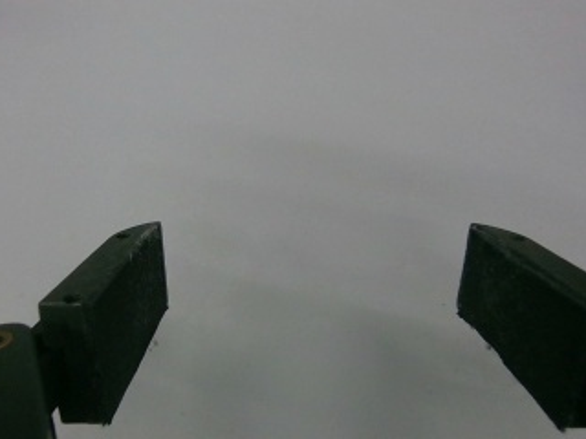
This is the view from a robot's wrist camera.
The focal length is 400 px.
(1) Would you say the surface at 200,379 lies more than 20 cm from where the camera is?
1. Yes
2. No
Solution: 2.
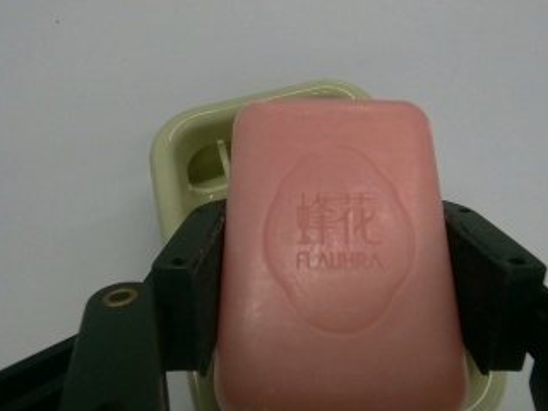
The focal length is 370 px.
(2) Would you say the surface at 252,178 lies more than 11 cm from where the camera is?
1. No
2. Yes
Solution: 1.
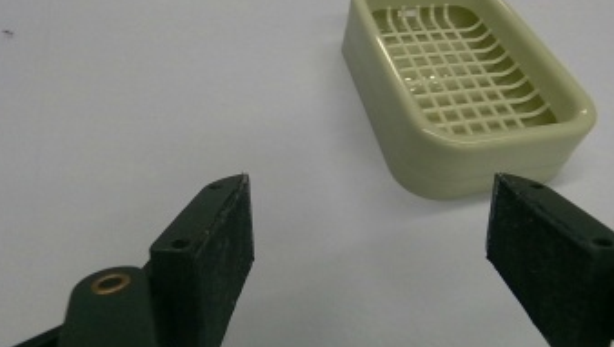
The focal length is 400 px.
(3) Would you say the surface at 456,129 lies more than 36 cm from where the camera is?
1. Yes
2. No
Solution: 2.
